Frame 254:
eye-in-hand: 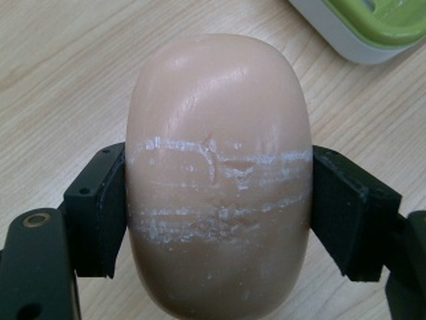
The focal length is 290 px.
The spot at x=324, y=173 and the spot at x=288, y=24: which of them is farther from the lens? the spot at x=288, y=24
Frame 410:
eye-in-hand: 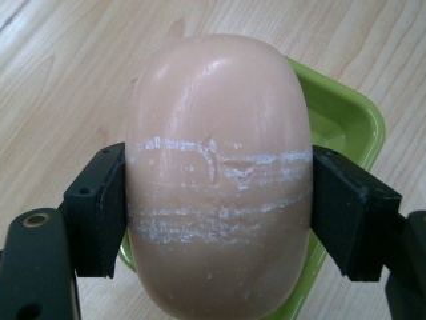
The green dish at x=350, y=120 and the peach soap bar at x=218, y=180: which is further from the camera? the green dish
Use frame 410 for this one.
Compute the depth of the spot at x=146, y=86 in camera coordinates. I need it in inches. 3.2 inches
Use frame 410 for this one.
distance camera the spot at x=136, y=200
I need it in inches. 3.1 inches
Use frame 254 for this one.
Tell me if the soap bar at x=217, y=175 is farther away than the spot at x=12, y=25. no
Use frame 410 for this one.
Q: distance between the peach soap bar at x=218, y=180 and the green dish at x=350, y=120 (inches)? 4.3 inches
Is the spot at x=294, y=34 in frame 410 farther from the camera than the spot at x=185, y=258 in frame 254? yes
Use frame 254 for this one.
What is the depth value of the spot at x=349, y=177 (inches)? 3.0 inches
